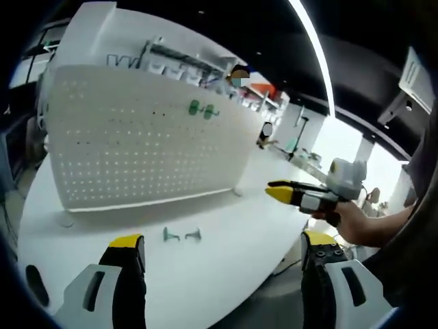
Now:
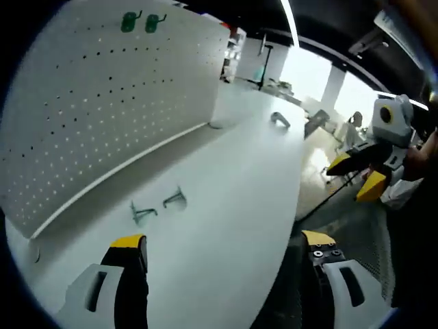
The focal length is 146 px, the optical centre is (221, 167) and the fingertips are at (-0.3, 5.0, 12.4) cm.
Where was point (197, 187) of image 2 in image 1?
[211, 233]
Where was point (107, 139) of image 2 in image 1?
[154, 176]
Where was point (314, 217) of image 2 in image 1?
[285, 273]
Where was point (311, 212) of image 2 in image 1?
[285, 269]
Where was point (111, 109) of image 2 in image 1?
[162, 157]
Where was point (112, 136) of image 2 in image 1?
[157, 174]
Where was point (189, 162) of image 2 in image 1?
[210, 215]
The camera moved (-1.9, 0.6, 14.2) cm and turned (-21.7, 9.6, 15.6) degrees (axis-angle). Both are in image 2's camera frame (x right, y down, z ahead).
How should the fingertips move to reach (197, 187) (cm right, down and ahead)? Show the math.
In image 1: (211, 233)
Lens distortion: small
With the camera's turn undone = (211, 233) rotated by (21.7, -9.6, -15.6) degrees = (198, 178)
Disparity in y = 178 - 187 = -9 px, too small to triangulate
Depth by eye ≈ 29.6 cm
Right of the camera = (x - centre x) * depth / focal length = (197 - 221) * 29.6 / 146 = -4.9 cm
Down from the camera = (y - centre y) * depth / focal length = (187 - 167) * 29.6 / 146 = 4.1 cm
From the fingertips = (right, down, depth) - fingertips = (-4.9, 4.1, 29.6) - (-0.3, 5.0, 12.4) = (-4.6, -0.9, 17.2) cm
Would the fingertips close on that exact spot? no
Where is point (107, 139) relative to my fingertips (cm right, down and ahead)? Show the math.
In image 1: (154, 176)
Lens distortion: too large to triangulate
Depth by eye ≈ 22.3 cm
Right of the camera ≈ -22.7 cm
Down from the camera ≈ -5.7 cm
From the fingertips = (right, down, depth) - fingertips = (-22.7, -5.7, 22.3) - (-0.3, 5.0, 12.4) = (-22.4, -10.7, 9.9) cm
Would the fingertips close on that exact spot? no
